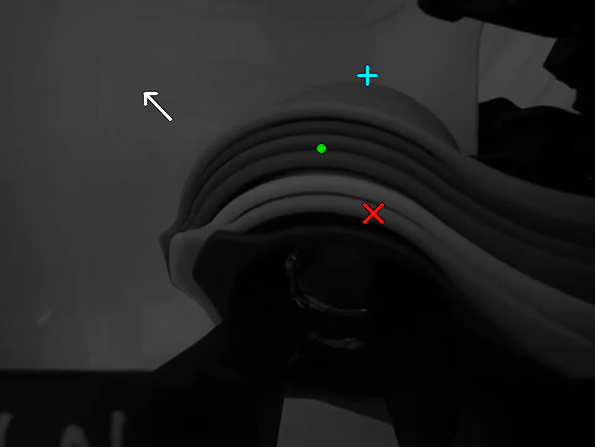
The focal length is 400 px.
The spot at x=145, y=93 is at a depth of 13cm.
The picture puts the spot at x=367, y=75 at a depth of 17cm.
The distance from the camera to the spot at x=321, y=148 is 8cm.
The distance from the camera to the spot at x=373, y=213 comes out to 8cm.
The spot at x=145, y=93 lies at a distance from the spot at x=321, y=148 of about 8cm.
